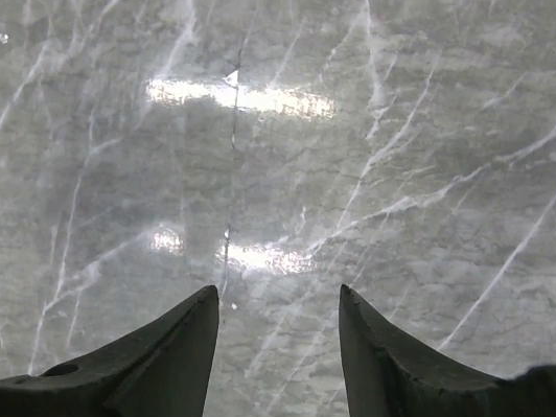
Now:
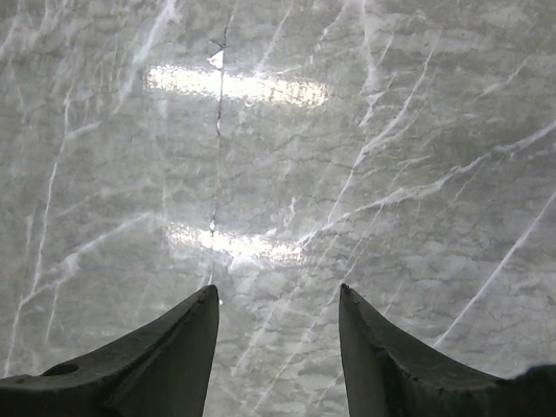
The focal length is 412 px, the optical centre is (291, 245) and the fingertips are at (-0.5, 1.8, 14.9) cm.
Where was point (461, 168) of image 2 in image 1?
[463, 177]
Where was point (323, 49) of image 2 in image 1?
[331, 68]
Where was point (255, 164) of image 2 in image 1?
[268, 175]
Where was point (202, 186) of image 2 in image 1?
[217, 196]
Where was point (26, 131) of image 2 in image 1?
[53, 146]
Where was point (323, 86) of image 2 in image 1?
[331, 102]
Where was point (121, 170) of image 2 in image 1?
[142, 182]
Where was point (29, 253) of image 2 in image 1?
[53, 261]
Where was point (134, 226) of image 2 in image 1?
[153, 234]
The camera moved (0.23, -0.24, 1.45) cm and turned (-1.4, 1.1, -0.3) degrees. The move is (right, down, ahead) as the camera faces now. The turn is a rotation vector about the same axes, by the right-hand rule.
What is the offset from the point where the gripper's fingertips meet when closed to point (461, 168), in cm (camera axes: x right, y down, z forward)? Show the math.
In image 1: (463, 177)
Lens distortion: small
With the camera's turn undone = (463, 177) rotated by (1.4, -1.1, 0.3) degrees = (455, 168)
Shift in x = 455 - 461 = -6 px, too small to triangulate
Depth ≈ 23.6 cm
Right of the camera = (x - centre x) * depth / focal length = (461 - 291) * 23.6 / 412 = 9.7 cm
Down from the camera = (y - centre y) * depth / focal length = (168 - 245) * 23.6 / 412 = -4.4 cm
From the fingertips = (right, down, depth) - fingertips = (9.7, -4.4, 23.6) - (-0.5, 1.8, 14.9) = (10.2, -6.2, 8.7) cm
Between the fingers? no
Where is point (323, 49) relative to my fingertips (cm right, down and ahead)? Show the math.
In image 1: (331, 68)
Lens distortion: small
With the camera's turn undone = (331, 68) rotated by (1.4, -1.1, 0.3) degrees = (324, 56)
Shift in y = 56 - 49 = 7 px, too small to triangulate
Depth ≈ 23.4 cm
Right of the camera = (x - centre x) * depth / focal length = (323 - 291) * 23.4 / 412 = 1.8 cm
Down from the camera = (y - centre y) * depth / focal length = (49 - 245) * 23.4 / 412 = -11.1 cm
From the fingertips = (right, down, depth) - fingertips = (1.8, -11.1, 23.4) - (-0.5, 1.8, 14.9) = (2.3, -12.9, 8.5) cm
Between the fingers? no
